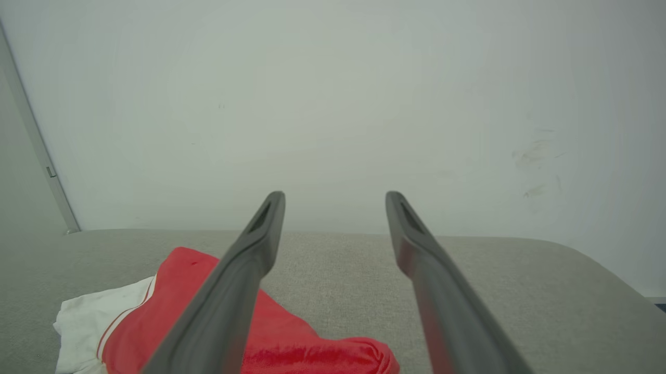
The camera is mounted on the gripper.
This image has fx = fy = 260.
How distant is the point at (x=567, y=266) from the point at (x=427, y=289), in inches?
Around 17.9 in.
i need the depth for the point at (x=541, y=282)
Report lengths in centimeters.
33.1 cm.
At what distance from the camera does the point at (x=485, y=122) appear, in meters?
Maybe 0.558 m.
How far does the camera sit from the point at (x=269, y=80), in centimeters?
I'd estimate 59.3 cm.
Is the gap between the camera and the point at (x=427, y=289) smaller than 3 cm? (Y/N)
N
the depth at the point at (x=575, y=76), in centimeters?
Around 50.4 cm.
